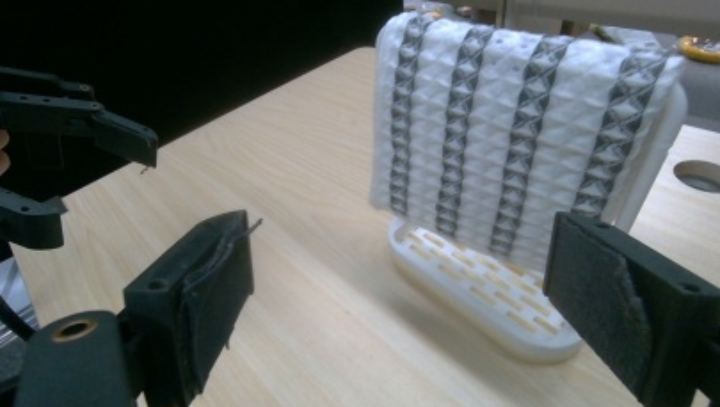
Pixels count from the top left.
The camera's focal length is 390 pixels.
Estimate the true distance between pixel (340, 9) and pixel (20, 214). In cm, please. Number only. 152.2
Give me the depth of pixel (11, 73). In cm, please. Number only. 22.3
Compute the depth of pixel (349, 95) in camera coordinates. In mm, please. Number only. 573
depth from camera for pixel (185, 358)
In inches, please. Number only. 2.5
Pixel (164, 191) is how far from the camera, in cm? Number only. 45.7
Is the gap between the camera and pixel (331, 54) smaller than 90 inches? Yes
